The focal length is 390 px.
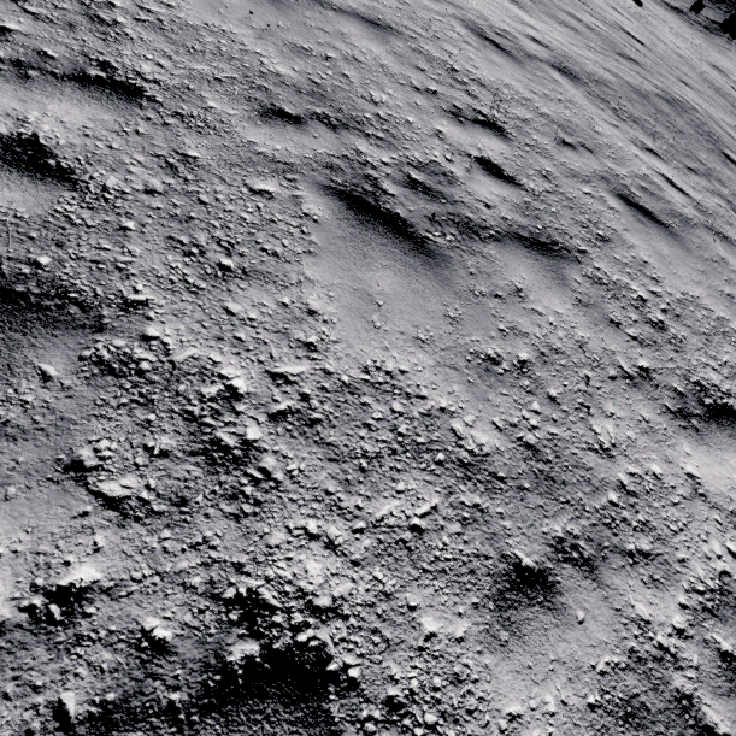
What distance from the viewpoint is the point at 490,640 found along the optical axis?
1865 mm

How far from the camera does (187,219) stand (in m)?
2.63

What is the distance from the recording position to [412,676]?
5.57 ft

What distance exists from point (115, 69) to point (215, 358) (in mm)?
2822

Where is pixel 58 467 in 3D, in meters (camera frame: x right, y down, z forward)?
(-1.36, 0.44, 1.72)

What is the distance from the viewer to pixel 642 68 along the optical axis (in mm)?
10142

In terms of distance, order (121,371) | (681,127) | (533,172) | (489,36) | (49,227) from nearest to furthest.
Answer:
(121,371) → (49,227) → (533,172) → (489,36) → (681,127)

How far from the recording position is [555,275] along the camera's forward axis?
12.0 ft

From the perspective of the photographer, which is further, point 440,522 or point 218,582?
point 440,522

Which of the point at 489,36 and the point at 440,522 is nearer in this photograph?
the point at 440,522

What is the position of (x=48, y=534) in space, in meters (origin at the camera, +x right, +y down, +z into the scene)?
(-1.31, 0.68, 1.59)

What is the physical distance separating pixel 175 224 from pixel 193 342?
932mm

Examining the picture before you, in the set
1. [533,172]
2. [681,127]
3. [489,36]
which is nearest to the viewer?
[533,172]

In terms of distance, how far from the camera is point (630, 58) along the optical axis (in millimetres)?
10266

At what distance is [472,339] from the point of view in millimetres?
2881

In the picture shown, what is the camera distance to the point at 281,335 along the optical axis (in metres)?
2.40

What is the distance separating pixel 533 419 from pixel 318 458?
5.05ft

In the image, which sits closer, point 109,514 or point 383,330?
point 109,514

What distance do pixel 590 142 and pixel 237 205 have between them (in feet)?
18.5

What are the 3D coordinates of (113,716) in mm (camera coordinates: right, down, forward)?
(-911, 1250, 1386)

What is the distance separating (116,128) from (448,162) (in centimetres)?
298

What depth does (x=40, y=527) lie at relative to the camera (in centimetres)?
160

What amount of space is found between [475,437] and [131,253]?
241 centimetres
